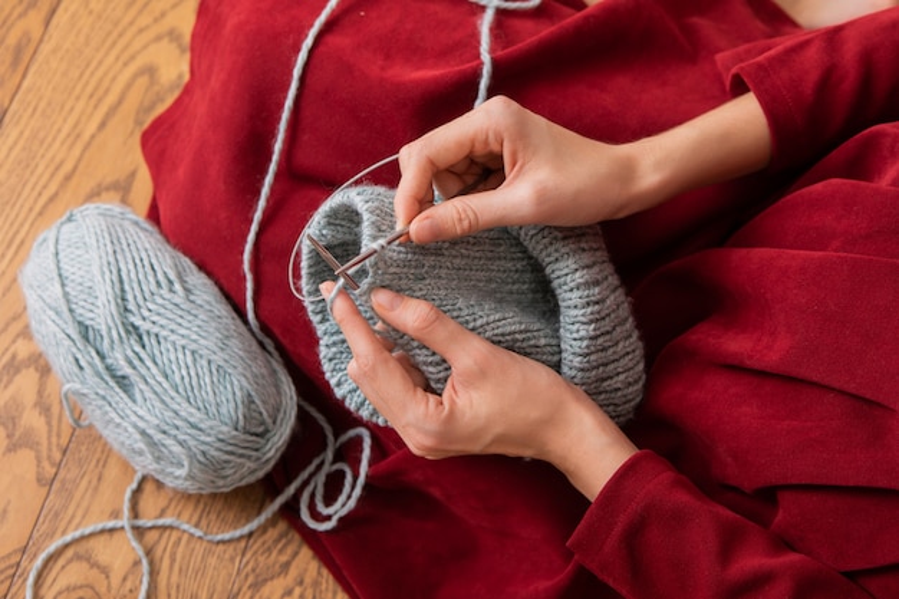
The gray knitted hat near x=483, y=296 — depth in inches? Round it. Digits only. 31
